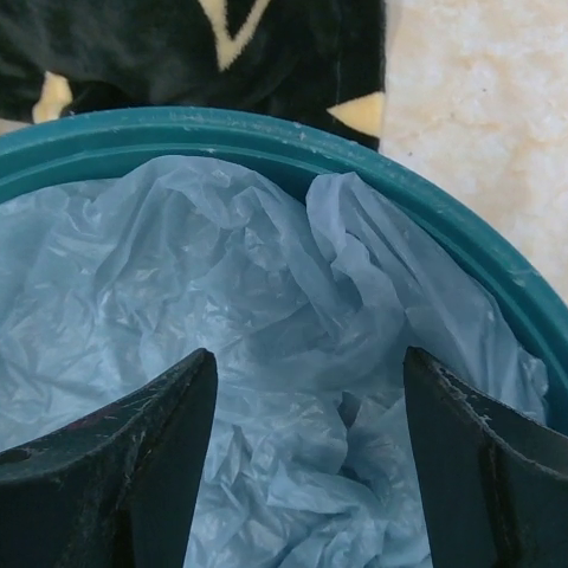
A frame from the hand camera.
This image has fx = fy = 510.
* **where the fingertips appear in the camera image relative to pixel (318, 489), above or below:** Above
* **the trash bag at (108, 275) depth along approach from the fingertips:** 0.023 metres
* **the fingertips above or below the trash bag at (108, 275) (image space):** Below
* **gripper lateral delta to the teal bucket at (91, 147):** Left 0.055 metres
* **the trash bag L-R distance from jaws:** Left 0.062 metres
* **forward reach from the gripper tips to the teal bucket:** 0.031 metres
